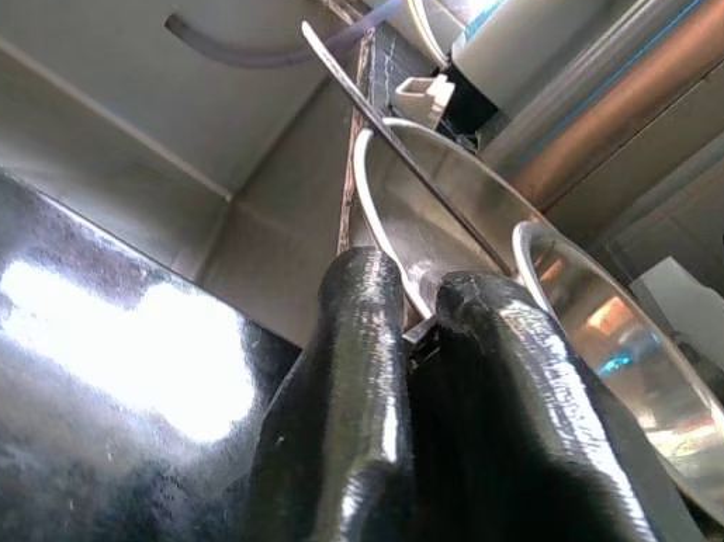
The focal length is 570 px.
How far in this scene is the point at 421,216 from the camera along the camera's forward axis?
25.4 cm

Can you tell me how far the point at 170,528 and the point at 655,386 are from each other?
230 mm

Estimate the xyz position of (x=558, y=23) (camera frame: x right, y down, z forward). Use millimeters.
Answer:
(145, -183, 418)

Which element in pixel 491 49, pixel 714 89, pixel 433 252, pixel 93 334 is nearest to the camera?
pixel 93 334

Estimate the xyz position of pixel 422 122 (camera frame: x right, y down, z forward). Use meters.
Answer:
(0.039, -0.096, 0.366)

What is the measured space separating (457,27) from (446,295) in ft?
1.684

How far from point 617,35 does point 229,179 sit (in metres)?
0.390

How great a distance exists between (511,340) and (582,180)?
1.079 ft

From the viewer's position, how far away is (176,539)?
0.075 meters

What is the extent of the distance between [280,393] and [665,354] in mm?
237

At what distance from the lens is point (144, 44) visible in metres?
0.518

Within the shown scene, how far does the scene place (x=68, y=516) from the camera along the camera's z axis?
0.070 meters

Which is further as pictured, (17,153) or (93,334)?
(17,153)

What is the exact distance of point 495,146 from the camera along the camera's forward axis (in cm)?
38.6

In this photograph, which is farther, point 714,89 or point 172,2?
point 172,2

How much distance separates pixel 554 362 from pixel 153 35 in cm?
54.7

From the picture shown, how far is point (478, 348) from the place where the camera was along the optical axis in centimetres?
7.0

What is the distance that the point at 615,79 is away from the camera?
13.57 inches

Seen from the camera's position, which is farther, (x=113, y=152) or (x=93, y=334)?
(x=113, y=152)

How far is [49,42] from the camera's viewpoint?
520 mm

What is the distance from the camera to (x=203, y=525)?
7.9cm

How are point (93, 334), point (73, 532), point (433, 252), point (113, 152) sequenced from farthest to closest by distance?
1. point (113, 152)
2. point (433, 252)
3. point (93, 334)
4. point (73, 532)

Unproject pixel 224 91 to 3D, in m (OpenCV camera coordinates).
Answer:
(-0.134, -0.174, 0.542)
